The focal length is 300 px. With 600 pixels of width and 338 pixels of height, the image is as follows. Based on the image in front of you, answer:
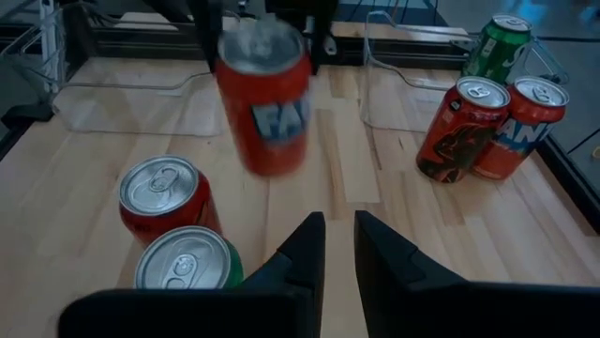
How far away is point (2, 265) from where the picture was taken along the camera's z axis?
0.973ft

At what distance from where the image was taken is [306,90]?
0.22 metres

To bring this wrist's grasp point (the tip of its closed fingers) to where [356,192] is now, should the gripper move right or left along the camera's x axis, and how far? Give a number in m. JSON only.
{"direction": "right", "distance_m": 0.055}

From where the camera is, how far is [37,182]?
0.36 m

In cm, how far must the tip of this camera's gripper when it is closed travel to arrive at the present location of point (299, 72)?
12.4

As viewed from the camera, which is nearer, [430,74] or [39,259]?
[39,259]

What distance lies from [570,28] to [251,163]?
12.796 feet

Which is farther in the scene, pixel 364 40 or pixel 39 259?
pixel 364 40

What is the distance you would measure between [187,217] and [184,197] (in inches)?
0.57

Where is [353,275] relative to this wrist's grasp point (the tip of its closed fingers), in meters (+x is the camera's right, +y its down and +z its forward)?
(0.041, 0.086, 0.200)

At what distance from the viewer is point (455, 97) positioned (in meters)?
0.32

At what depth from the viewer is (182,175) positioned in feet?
0.74

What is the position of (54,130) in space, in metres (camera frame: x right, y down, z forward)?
(-0.347, -0.058, 0.422)

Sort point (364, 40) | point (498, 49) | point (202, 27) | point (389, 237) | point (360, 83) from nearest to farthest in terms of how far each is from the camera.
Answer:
1. point (389, 237)
2. point (202, 27)
3. point (498, 49)
4. point (360, 83)
5. point (364, 40)

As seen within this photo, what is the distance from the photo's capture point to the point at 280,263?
6.8cm

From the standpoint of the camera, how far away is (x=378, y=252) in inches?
2.87

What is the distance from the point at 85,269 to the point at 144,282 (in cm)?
18.0

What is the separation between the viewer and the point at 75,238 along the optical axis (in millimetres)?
319

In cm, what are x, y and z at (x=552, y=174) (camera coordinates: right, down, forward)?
(34.4, 0.3, 41.7)

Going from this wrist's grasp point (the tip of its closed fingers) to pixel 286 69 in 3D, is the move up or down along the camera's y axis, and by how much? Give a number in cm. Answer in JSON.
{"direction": "up", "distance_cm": 8.2}

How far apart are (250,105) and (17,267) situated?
11.67 inches

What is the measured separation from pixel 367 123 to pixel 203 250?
0.34m

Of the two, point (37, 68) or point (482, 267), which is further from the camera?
point (37, 68)

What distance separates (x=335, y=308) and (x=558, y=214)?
30.7 centimetres

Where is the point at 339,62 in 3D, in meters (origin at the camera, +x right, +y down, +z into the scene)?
(0.069, -0.206, 0.574)

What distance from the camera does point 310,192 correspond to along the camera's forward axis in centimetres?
37.5

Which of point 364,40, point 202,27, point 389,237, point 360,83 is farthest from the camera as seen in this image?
point 364,40
